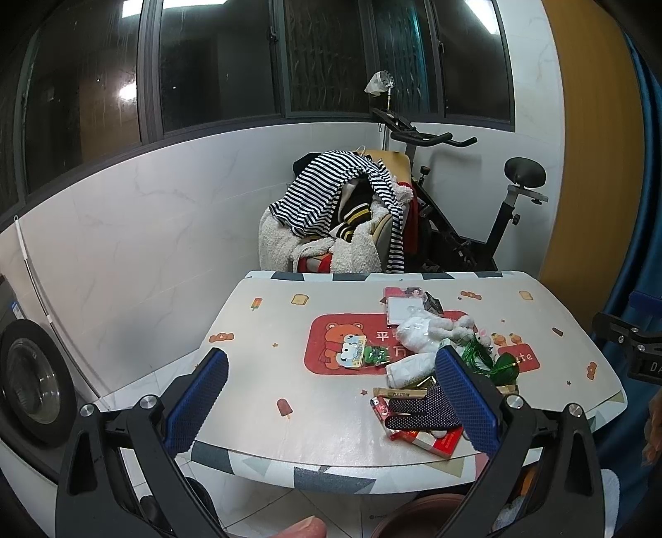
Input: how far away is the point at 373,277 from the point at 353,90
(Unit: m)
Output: 1.547
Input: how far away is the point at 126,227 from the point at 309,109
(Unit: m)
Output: 1.241
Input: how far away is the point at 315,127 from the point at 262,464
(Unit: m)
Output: 1.418
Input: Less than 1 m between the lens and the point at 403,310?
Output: yep
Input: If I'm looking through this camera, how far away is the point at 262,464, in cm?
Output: 29.8
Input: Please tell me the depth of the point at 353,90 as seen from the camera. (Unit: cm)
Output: 149.3
